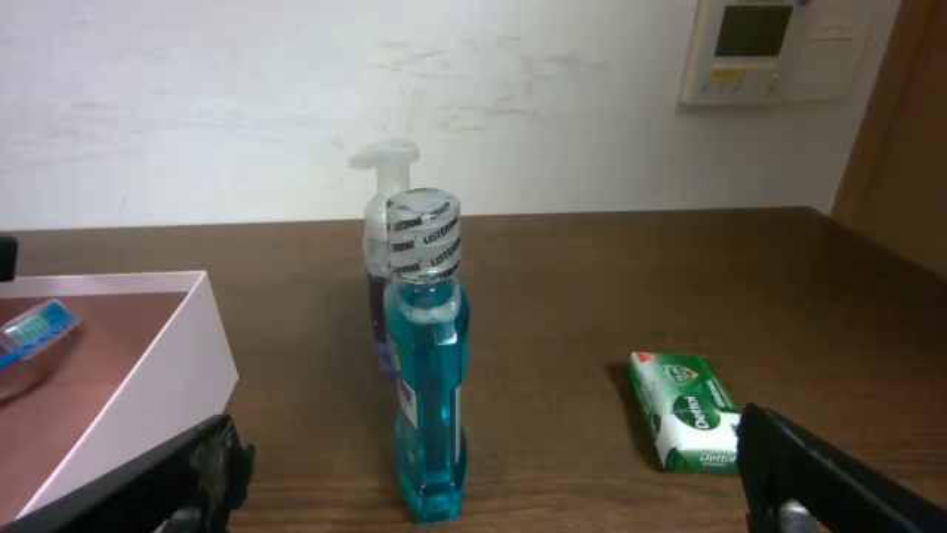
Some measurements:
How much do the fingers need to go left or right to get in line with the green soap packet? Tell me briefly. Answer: 134 mm right, approximately.
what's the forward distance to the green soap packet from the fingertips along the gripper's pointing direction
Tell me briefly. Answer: 155 mm along the approach axis.
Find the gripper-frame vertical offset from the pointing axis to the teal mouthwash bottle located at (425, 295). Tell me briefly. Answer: You'd move 25 mm down.
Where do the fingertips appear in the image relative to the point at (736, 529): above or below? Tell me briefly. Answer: In the image, the fingertips are above the point at (736, 529).
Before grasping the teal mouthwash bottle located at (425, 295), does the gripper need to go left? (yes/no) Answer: yes
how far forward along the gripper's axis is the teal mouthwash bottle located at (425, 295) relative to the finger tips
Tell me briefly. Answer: Looks like 108 mm.
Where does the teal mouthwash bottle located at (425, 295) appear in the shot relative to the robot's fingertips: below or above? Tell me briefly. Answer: In the shot, the teal mouthwash bottle located at (425, 295) is above the robot's fingertips.
